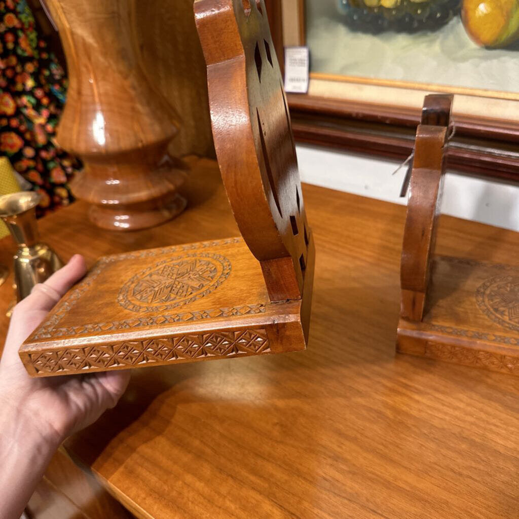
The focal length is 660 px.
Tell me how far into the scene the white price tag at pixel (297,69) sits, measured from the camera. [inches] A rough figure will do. 30 in from the camera.
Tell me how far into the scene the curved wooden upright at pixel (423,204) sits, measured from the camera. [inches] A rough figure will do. 18 in from the camera.
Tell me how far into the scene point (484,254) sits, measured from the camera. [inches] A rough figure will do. 24 in from the camera.
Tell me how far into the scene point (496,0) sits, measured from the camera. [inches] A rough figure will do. 24 in from the camera.
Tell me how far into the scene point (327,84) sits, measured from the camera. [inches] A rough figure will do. 29 in from the camera.
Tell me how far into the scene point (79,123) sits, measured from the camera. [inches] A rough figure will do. 26 in from the camera.
